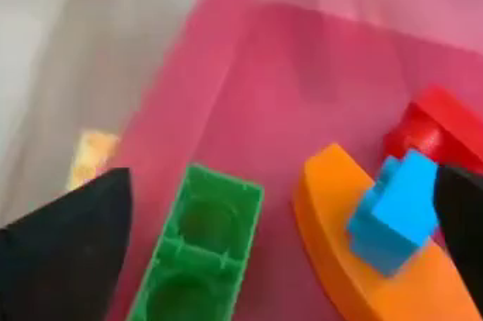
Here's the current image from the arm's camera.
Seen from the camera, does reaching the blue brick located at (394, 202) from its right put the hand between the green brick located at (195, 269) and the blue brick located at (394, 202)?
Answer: no
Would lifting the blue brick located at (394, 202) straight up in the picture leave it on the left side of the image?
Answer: no
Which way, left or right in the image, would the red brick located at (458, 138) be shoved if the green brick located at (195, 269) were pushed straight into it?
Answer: right
